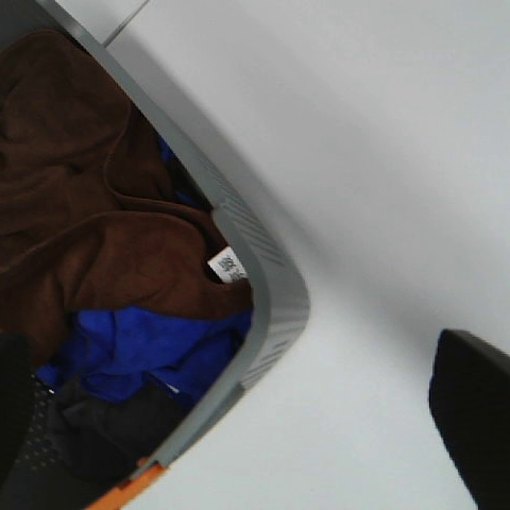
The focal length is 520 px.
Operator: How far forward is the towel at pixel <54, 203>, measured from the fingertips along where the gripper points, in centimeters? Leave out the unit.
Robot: 33
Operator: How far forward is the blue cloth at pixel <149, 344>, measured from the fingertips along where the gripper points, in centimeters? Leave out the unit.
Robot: 26
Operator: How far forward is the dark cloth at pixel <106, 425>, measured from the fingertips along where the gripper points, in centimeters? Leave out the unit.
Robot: 24
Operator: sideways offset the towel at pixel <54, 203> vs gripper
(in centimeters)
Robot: left 15
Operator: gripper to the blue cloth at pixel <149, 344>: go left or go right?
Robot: left
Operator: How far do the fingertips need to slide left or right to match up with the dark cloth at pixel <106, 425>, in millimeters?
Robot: left 97
